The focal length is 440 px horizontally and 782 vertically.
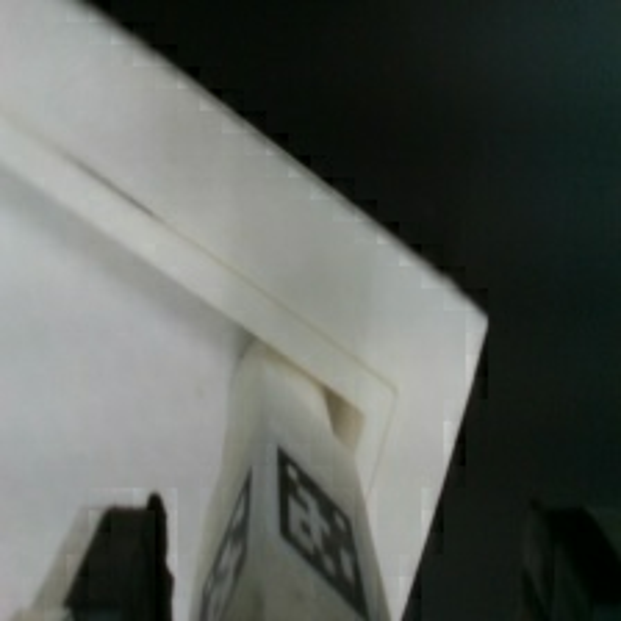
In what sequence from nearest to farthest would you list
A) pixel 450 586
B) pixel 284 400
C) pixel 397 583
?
pixel 284 400
pixel 397 583
pixel 450 586

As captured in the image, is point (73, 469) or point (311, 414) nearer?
point (311, 414)

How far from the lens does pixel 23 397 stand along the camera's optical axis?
5.49 inches

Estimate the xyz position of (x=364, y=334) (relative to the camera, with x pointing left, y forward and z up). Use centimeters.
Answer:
(-1.4, 12.2, -0.4)

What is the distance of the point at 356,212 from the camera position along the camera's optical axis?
4.69 inches

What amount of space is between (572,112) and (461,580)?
10.4cm

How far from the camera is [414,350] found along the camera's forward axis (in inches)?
4.89

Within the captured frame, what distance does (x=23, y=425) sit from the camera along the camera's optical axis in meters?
0.141

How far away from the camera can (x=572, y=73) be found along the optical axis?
14.6cm

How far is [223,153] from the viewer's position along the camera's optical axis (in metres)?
0.110

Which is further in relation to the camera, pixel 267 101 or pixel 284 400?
pixel 267 101

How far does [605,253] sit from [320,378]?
0.111 metres

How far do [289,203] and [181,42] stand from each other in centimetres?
4.7

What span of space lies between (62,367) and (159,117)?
0.064m

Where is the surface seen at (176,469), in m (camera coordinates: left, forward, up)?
(0.047, 0.149, -0.031)

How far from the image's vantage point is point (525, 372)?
0.161 meters

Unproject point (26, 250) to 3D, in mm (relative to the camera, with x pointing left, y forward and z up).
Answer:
(87, 133, 9)

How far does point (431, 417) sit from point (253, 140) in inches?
2.64

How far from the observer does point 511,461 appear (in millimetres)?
166

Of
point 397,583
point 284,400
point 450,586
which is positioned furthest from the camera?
point 450,586

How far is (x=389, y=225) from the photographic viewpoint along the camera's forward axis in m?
0.147

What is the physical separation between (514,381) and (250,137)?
0.359 feet
